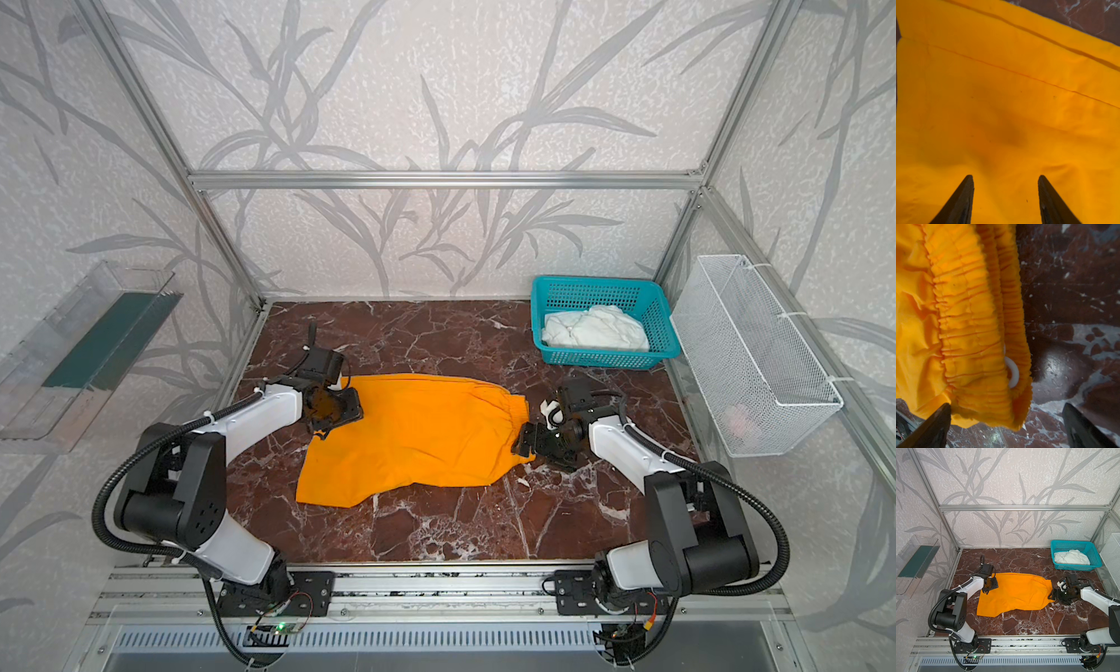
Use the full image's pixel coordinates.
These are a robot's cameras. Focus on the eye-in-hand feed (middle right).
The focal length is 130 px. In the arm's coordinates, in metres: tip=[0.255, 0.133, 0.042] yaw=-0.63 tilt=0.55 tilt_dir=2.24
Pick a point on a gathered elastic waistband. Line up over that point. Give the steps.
Gathered elastic waistband: at (970, 321)
Spot straight below the gripper: (1004, 408)
Offset right in the picture ≈ -0.019 m
Offset up in the picture ≈ 0.062 m
Picture right, in the arm's axes = (cos(yaw), sin(yaw)) = (cos(-0.63), sin(-0.63)) = (0.808, -0.589)
Picture up, in the arm's axes = (-sin(yaw), cos(yaw)) = (0.589, 0.808)
Move = offset right * picture right + offset up * picture up = -0.019 * (0.808, -0.589) + 0.062 * (0.589, 0.808) = (0.021, 0.061) m
Target = tip + move = (0.255, 0.133) + (0.021, 0.061) = (0.276, 0.194) m
Length of the move = sqrt(0.021^2 + 0.061^2) = 0.065 m
Lined up before moving (within 0.02 m)? 0.065 >= 0.02, so no
